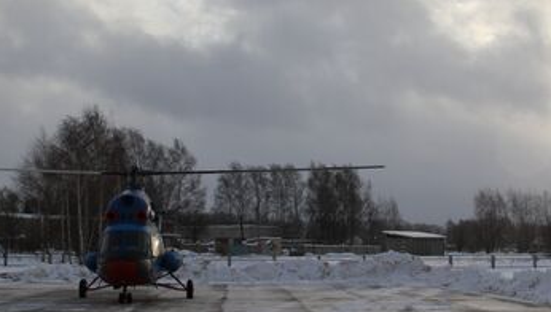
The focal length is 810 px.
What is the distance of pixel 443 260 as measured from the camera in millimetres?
66389

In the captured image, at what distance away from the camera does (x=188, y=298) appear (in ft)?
83.7

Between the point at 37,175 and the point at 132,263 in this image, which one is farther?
the point at 37,175

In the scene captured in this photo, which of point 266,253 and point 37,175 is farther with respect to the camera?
point 266,253

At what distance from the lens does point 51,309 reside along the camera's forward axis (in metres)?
21.1

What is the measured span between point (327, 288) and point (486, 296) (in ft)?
24.4

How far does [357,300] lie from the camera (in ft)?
84.8

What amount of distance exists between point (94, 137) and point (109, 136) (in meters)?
4.75

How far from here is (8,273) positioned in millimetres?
39186

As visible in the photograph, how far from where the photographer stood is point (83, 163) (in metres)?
56.7

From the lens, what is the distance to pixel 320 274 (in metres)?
39.0

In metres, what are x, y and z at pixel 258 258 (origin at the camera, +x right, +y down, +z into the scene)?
(-1.27, 7.77, 61.86)

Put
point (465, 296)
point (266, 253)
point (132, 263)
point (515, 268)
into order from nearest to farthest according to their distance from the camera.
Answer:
point (132, 263)
point (465, 296)
point (515, 268)
point (266, 253)

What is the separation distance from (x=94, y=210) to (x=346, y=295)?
125 feet

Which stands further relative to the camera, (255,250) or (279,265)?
(255,250)

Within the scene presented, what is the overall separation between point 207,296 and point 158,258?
2823 millimetres

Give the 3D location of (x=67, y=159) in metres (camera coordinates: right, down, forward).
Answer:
(-14.76, 0.28, 57.95)

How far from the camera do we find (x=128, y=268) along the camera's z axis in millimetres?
22776

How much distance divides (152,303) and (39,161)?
47.5 m

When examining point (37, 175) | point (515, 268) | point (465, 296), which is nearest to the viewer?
point (465, 296)

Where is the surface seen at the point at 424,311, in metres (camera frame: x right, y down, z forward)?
(3.85, 4.01, 21.12)

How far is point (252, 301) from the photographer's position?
2493 centimetres

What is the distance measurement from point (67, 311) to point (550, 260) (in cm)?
5469
